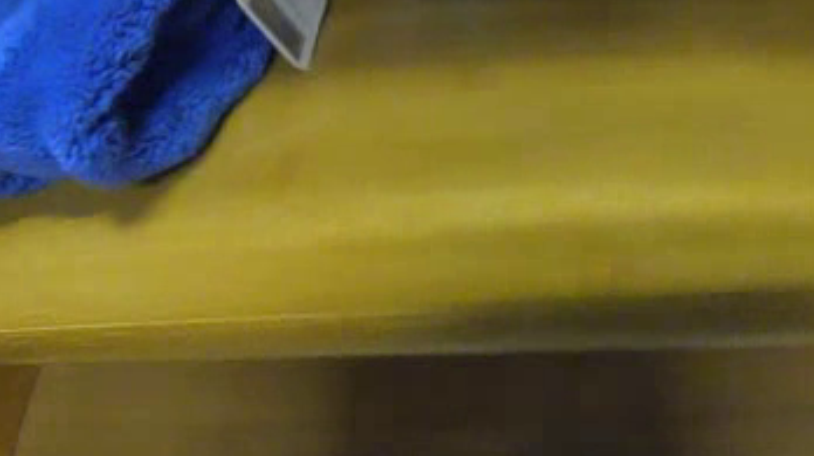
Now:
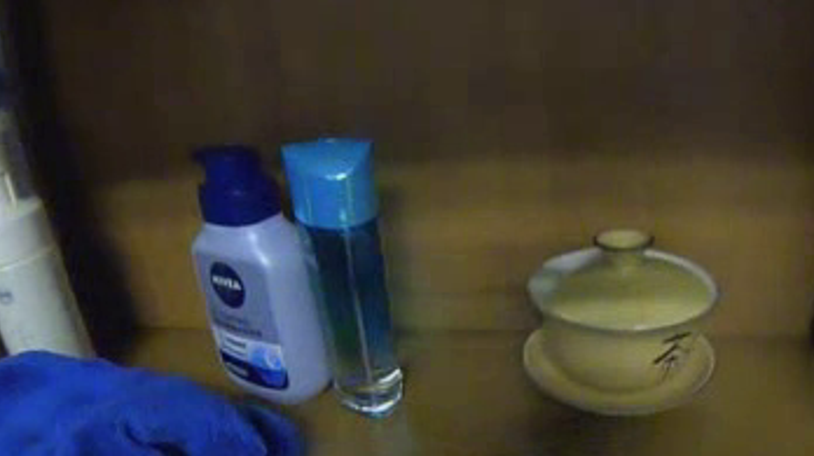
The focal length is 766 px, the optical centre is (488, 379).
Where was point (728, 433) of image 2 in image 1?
out of view
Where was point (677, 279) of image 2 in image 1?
out of view
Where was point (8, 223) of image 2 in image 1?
out of view
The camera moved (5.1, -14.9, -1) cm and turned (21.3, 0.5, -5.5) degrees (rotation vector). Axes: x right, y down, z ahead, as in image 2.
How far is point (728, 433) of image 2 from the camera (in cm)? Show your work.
Same point in image 1: out of view, so can't triangulate
Estimated depth ≈ 34.6 cm
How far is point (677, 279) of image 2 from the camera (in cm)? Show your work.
Same point in image 1: out of view, so can't triangulate
Estimated depth ≈ 33.5 cm
